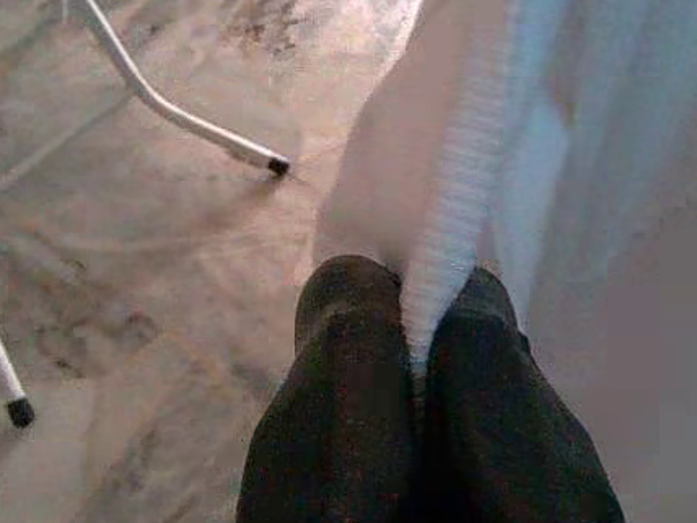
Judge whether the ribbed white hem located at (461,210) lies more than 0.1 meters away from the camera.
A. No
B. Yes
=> A
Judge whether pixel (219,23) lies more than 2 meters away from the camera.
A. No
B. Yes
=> A
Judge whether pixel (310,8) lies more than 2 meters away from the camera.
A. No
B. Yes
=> A
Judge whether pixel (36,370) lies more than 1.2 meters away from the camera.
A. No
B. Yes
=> A
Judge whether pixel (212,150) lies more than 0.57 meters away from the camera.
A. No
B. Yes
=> B
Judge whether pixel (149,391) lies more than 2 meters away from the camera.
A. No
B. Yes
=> A
